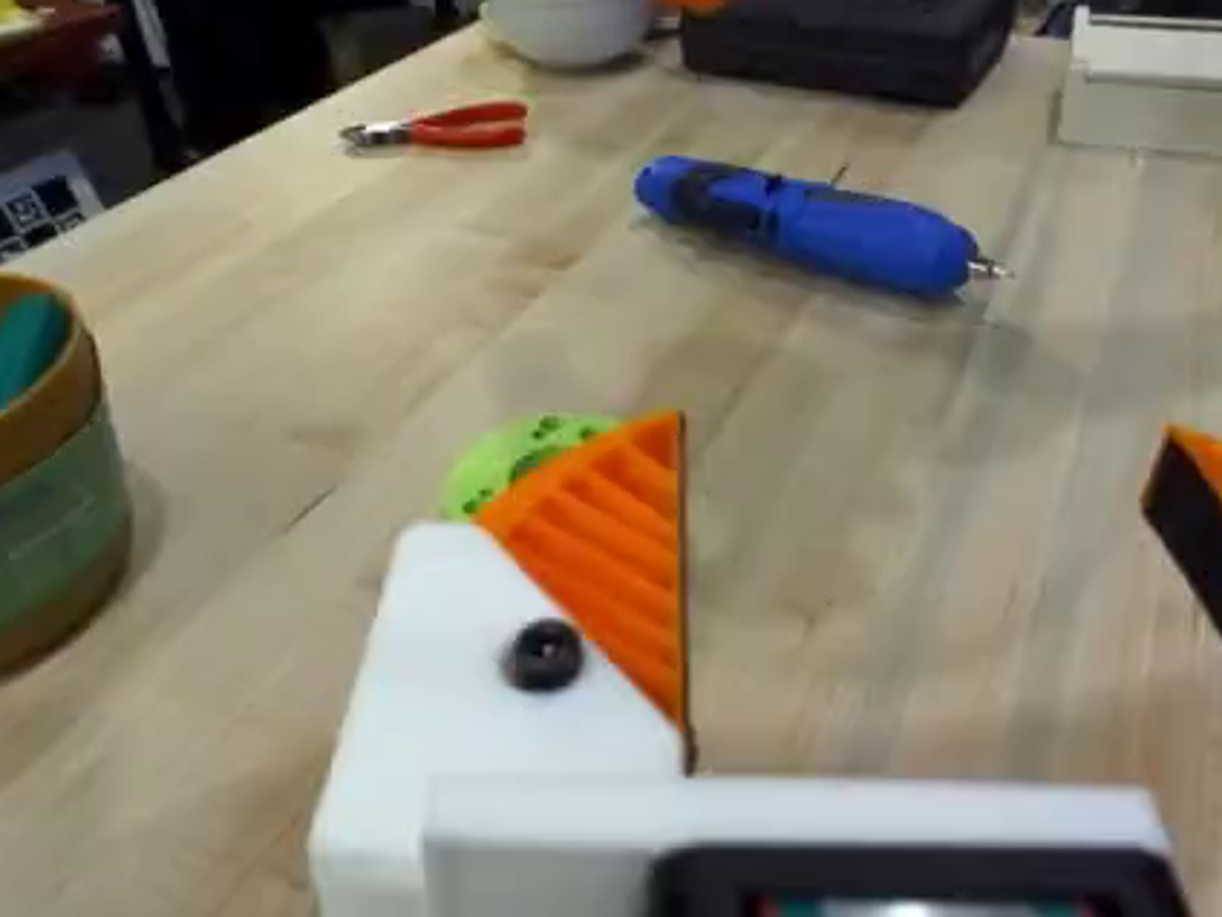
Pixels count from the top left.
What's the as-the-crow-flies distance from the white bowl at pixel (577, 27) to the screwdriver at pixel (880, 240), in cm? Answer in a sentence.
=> Between the white bowl at pixel (577, 27) and the screwdriver at pixel (880, 240), the distance is 39.7 cm.
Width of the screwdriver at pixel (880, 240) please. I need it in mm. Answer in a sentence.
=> A grasp on the screwdriver at pixel (880, 240) requires a jaw opening of about 45 mm.
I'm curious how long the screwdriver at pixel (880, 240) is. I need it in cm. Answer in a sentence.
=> Along its longest axis, the screwdriver at pixel (880, 240) measures 22.0 cm.
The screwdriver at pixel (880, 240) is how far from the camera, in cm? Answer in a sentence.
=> In camera coordinates, the screwdriver at pixel (880, 240) has a depth of 53.8 cm.
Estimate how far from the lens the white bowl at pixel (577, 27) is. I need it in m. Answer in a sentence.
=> The range from the camera to the white bowl at pixel (577, 27) is 0.821 m.
